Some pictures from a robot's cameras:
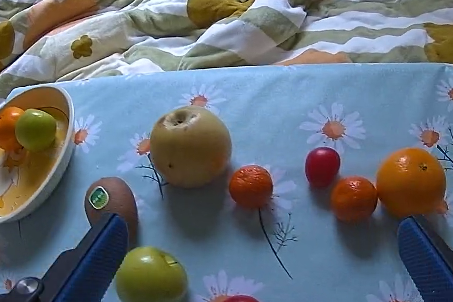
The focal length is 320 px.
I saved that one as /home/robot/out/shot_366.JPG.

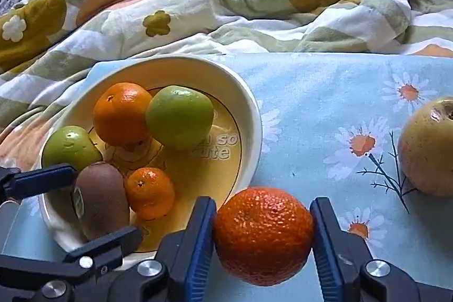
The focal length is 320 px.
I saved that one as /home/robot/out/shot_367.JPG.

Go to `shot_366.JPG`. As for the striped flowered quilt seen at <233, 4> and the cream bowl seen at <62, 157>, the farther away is the striped flowered quilt.
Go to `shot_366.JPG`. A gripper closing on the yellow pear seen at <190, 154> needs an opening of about 69 millimetres.
